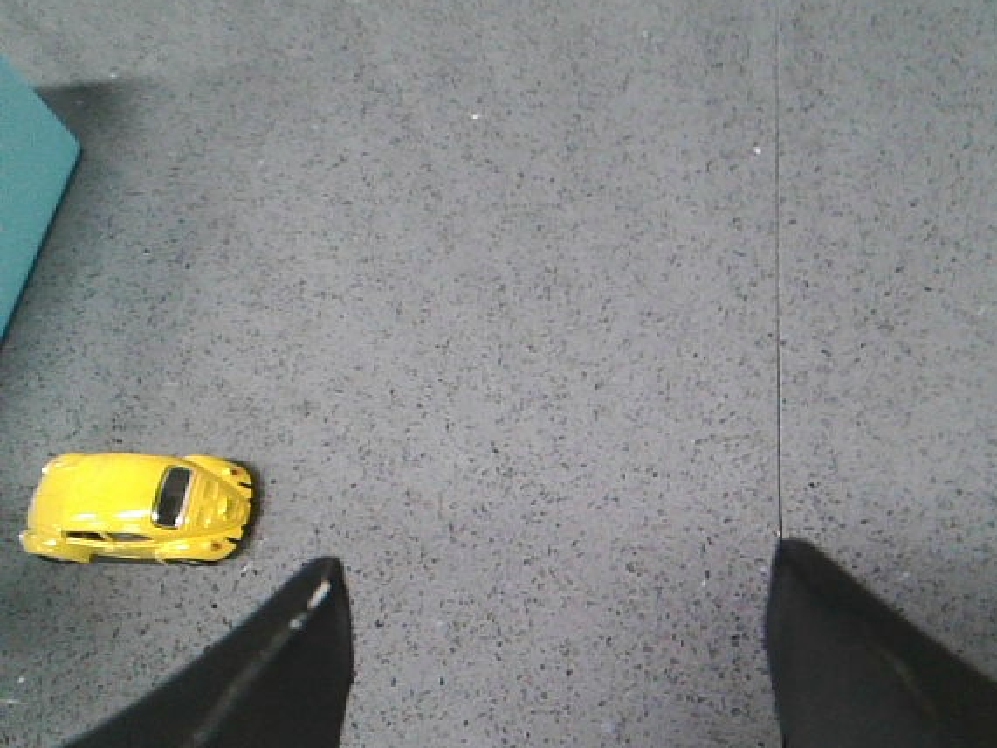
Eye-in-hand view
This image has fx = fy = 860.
Query: Left of the end effector or right of it, where's the yellow beetle?
(A) left
(B) right
Result: (A)
Query: With 100 millimeters more along my pointing direction, would I still be short of the yellow beetle?
(A) No
(B) Yes
Result: (B)
